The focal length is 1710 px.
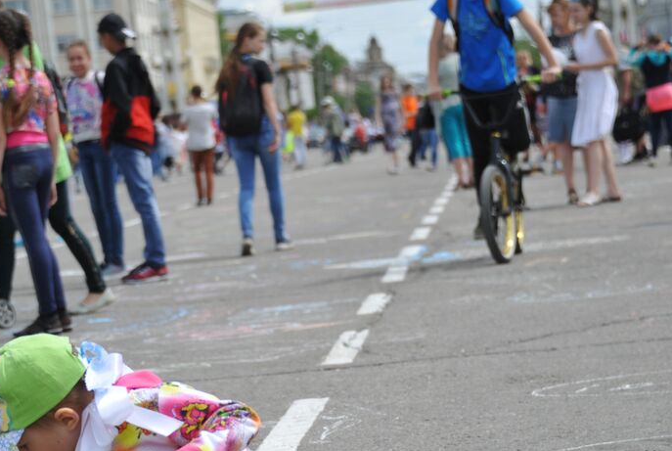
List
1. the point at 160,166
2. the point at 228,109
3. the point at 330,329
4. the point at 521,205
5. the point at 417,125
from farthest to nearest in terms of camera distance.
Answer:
1. the point at 160,166
2. the point at 417,125
3. the point at 228,109
4. the point at 521,205
5. the point at 330,329

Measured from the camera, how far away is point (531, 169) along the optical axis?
16933 mm

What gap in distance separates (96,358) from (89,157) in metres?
10.8

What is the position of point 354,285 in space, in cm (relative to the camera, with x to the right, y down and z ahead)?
(12, 39, 1125)

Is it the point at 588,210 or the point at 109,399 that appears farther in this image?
the point at 588,210

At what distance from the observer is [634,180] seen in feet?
68.2

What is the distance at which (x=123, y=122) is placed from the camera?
1340 cm

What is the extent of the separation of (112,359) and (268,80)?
10891mm

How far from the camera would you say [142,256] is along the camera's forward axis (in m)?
15.9

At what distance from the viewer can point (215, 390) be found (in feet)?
24.1

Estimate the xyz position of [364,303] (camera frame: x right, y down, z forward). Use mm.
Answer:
(168, 464, 10137)

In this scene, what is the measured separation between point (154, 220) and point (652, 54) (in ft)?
42.7

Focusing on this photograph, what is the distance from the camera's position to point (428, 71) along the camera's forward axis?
12.7 m

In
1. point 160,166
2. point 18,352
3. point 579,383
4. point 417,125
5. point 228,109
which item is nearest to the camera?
point 18,352

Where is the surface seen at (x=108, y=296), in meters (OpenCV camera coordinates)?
(-1.47, 0.46, 10.98)

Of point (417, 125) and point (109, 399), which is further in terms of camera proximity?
point (417, 125)

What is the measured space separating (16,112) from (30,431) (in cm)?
613

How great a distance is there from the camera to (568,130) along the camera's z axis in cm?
1758

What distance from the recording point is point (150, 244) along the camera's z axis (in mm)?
13189

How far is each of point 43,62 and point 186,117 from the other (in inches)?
732

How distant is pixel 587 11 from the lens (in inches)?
656

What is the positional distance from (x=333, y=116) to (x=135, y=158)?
139 ft

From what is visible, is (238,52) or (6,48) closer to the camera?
(6,48)
